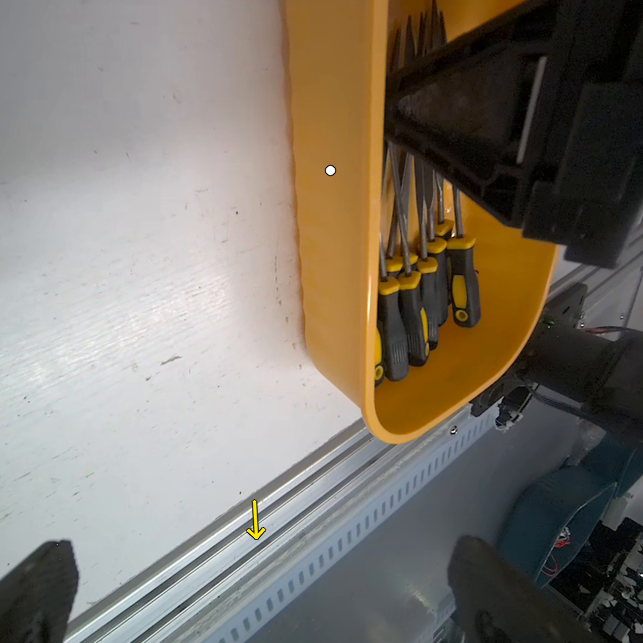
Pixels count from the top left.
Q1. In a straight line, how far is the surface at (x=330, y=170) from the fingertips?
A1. approx. 136 millimeters

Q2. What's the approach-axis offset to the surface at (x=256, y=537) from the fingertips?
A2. approx. 129 millimeters

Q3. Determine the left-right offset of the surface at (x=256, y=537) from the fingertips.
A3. left by 7 millimeters

